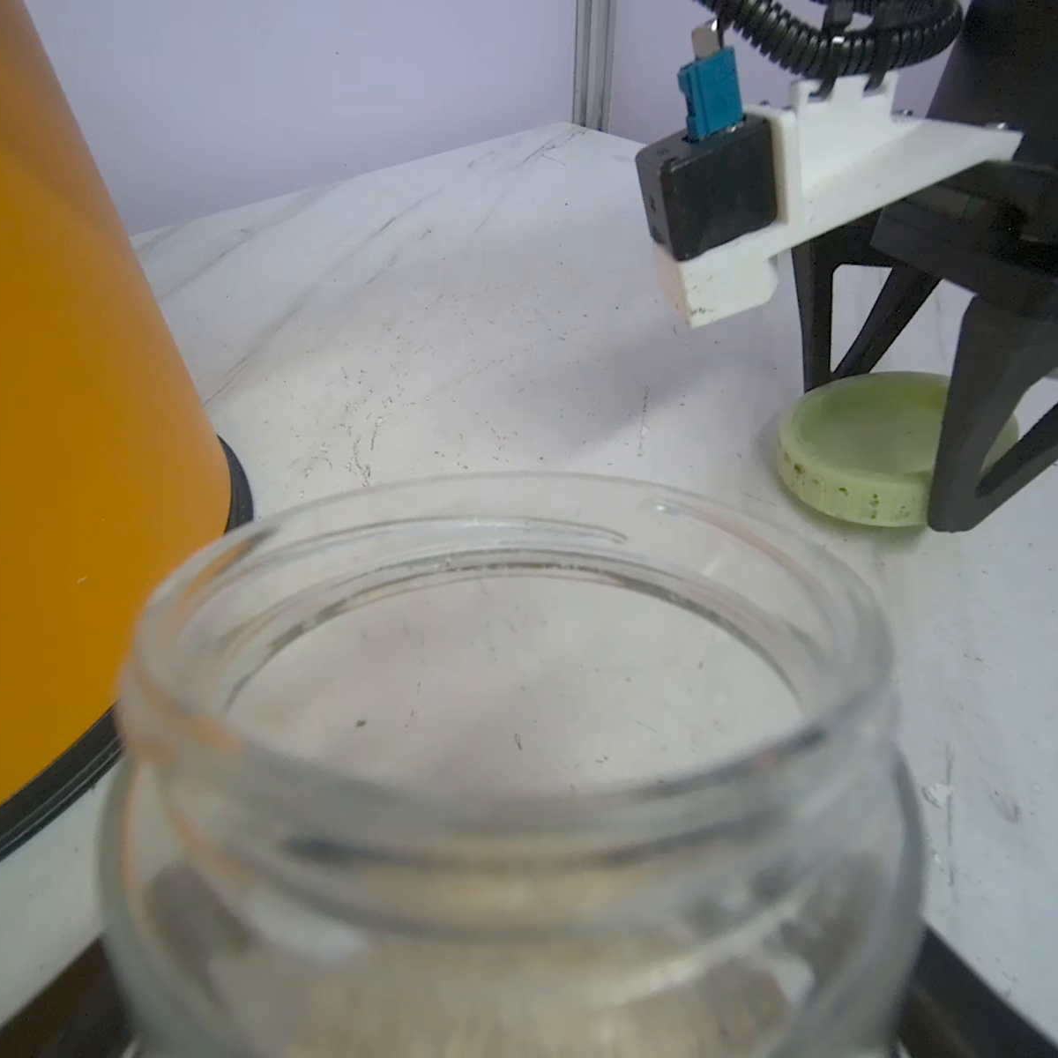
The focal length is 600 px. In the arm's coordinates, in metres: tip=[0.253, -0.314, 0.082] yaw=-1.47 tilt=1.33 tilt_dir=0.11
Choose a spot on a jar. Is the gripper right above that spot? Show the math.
Jar: at (575, 762)
Spot straight below the gripper: (530, 977)
Gap right in the image ≈ 0.014 m
Gap up in the image ≈ 0.048 m
Image right, in the arm's axes = (cos(yaw), sin(yaw)) = (cos(-1.47), sin(-1.47)) = (0.101, -0.995)
Image up, in the arm's axes = (-sin(yaw), cos(yaw)) = (0.995, 0.101)
Move = gap right * image right + gap up * image up = 0.014 * (0.101, -0.995) + 0.048 * (0.995, 0.101) = (0.049, -0.009) m
Target = tip + move = (0.253, -0.314) + (0.049, -0.009) = (0.302, -0.323) m
Distance to move = sqrt(0.049^2 + (-0.009)^2) = 0.050 m
Lined up (within 0.02 m)? 0.050 >= 0.02, so no
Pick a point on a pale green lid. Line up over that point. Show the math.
Pale green lid: at (857, 435)
Spot straight below the gripper: (530, 977)
Gap right in the image ≈ 0.134 m
Gap up in the image ≈ 0.165 m
Image right, in the arm's axes = (cos(yaw), sin(yaw)) = (cos(-1.47), sin(-1.47)) = (0.101, -0.995)
Image up, in the arm's axes = (-sin(yaw), cos(yaw)) = (0.995, 0.101)
Move = gap right * image right + gap up * image up = 0.134 * (0.101, -0.995) + 0.165 * (0.995, 0.101) = (0.178, -0.117) m
Target = tip + move = (0.253, -0.314) + (0.178, -0.117) = (0.431, -0.431) m
Distance to move = sqrt(0.178^2 + (-0.117)^2) = 0.213 m
Lined up before the move (within 0.02 m)? 0.213 >= 0.02, so no
